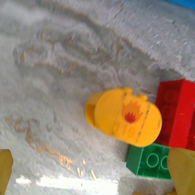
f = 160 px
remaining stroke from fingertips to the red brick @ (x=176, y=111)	56 millimetres
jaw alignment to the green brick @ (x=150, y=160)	right: 59 millimetres and down: 48 millimetres
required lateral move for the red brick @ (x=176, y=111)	right
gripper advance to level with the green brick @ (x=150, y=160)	43 millimetres
